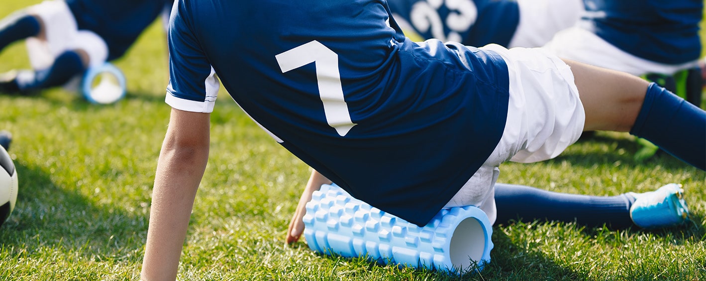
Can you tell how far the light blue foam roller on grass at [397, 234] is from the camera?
About 1.62 m
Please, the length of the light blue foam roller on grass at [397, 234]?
About 0.32 m
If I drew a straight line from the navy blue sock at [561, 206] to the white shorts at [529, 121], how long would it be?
About 0.33 m
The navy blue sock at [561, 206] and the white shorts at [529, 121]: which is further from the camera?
The navy blue sock
